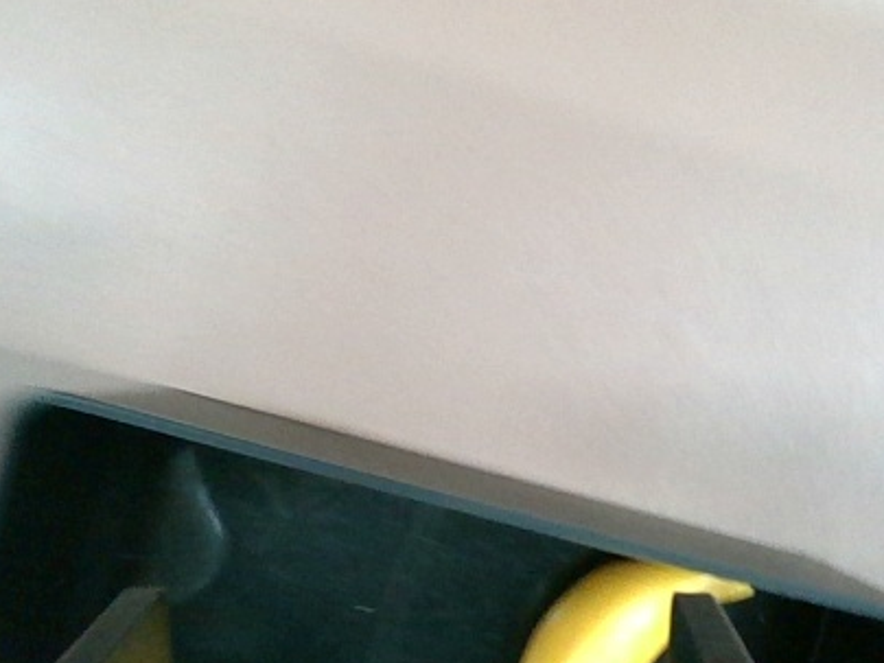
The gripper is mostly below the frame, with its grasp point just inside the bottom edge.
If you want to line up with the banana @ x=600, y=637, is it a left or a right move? Right.
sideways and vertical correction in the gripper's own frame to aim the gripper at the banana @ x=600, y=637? Right 5.6 cm, down 6.7 cm.
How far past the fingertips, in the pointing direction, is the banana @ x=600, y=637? ~13.8 cm.
